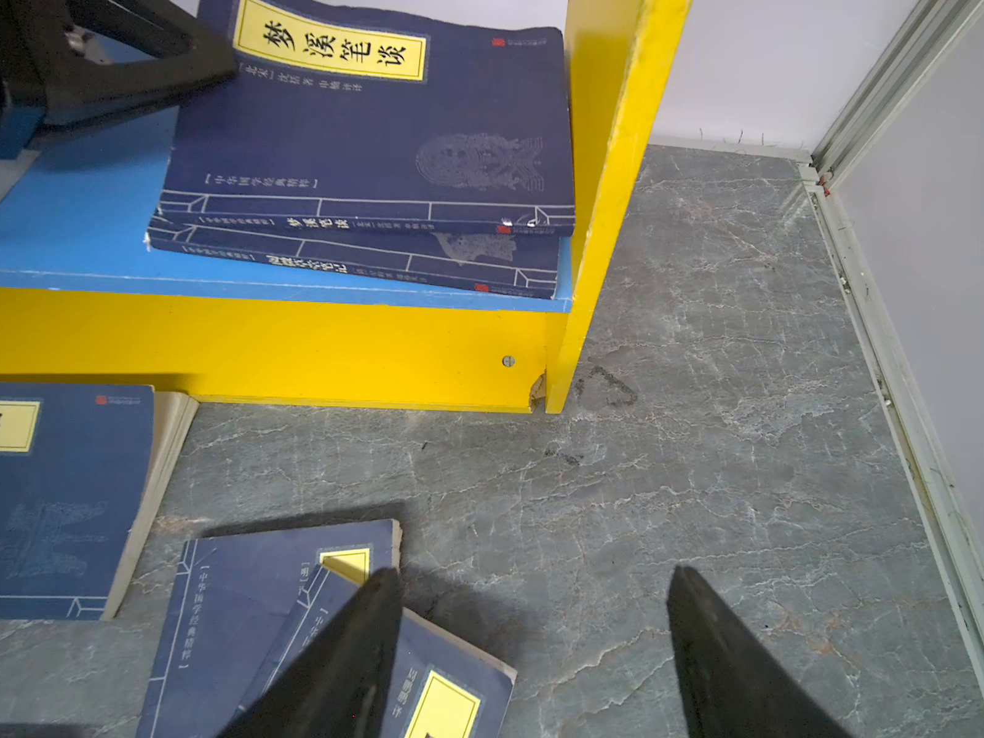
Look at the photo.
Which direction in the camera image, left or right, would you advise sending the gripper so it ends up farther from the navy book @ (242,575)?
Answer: right
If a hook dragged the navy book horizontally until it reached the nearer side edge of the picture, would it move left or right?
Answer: left
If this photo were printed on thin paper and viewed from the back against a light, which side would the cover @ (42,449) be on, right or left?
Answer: right
